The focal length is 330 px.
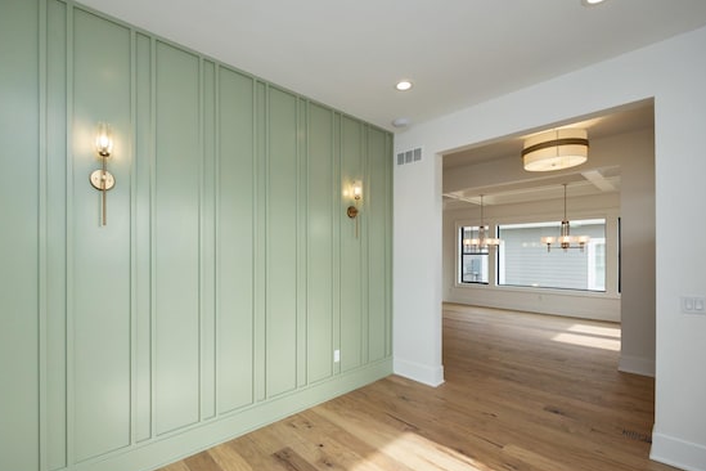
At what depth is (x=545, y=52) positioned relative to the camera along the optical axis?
2624 mm

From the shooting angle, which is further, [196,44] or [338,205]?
[338,205]

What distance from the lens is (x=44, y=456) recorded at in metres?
1.74

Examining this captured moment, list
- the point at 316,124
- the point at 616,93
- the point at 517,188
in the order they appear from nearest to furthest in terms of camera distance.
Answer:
the point at 616,93
the point at 316,124
the point at 517,188

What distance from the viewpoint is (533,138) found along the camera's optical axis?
455 centimetres

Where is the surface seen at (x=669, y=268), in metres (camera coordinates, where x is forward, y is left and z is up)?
(2.48, -2.22, -0.24)

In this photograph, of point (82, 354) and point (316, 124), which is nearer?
point (82, 354)

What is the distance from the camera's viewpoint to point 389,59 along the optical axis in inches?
105

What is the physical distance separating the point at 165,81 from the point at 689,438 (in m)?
4.38

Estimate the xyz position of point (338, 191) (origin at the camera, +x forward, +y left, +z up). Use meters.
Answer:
(3.57, 0.17, 0.47)

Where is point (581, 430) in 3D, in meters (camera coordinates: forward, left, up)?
(2.89, -1.92, -1.65)

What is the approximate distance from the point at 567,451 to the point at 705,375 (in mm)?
1028

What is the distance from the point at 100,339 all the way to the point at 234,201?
1.31 m

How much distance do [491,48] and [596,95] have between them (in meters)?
0.99

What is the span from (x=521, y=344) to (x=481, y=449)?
3676 mm

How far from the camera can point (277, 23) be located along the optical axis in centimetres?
222

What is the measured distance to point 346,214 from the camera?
365 cm

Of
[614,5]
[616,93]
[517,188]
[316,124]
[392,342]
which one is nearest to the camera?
[614,5]

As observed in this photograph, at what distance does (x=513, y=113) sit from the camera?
3.27 meters

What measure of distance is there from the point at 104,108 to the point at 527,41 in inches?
114

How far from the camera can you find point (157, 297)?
87.0 inches

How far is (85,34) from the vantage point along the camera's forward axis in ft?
6.55
